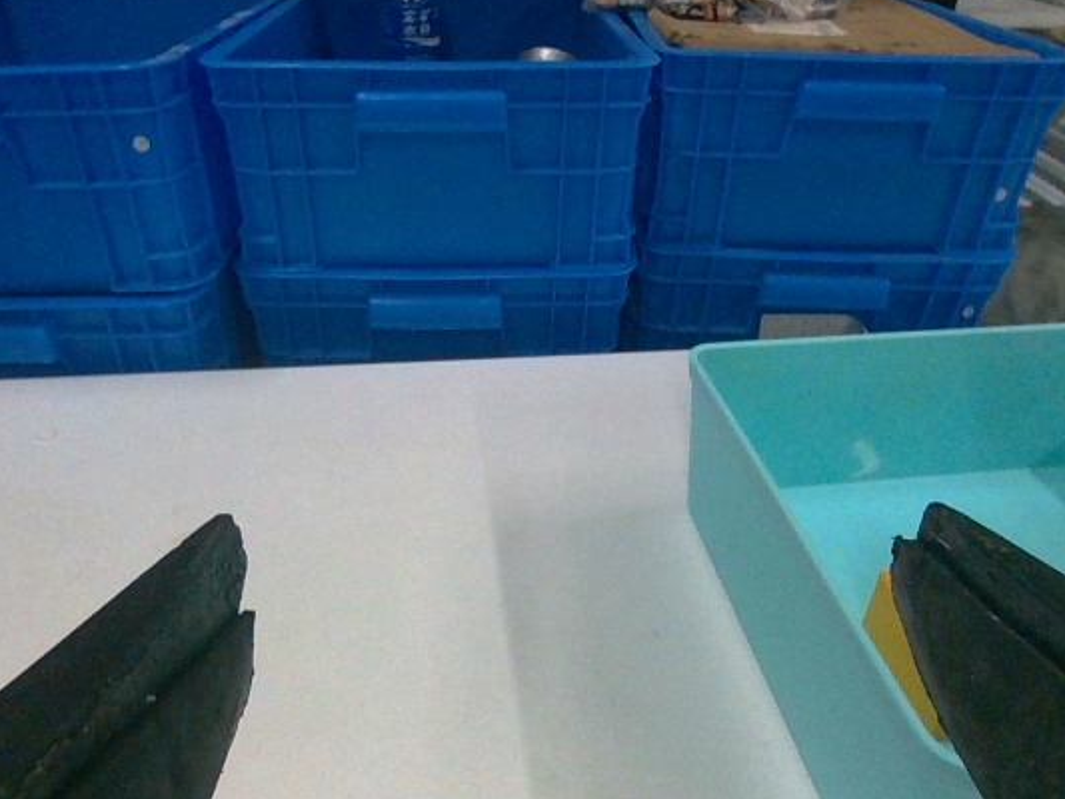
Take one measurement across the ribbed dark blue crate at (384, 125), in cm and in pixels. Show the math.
True span ≈ 29.0 cm
Opposite edges: (226, 125), (638, 125)
Span in pixels = 638 - 226 = 412 px
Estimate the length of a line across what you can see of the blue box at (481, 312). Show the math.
True span ≈ 29.2 cm
Opposite edges: (255, 316), (620, 311)
Span in pixels = sqrt((620 - 255)^2 + (316 - 311)^2) = 365 px
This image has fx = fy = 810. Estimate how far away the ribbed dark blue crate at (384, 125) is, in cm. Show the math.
Depth = focal length * true span / span in pixels = 810 * 29.0 / 412 = 57.0 cm
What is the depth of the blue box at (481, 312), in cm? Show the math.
Depth = focal length * true span / span in pixels = 810 * 29.2 / 365 = 64.8 cm
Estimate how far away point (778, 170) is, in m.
0.633
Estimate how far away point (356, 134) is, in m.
0.564
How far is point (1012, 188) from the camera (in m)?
0.647
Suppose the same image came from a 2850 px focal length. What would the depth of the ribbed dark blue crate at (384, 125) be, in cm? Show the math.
Depth = focal length * true span / span in pixels = 2850 * 29.0 / 412 = 200.6 cm
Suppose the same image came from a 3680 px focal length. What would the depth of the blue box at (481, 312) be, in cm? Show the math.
Depth = focal length * true span / span in pixels = 3680 * 29.2 / 365 = 294.4 cm
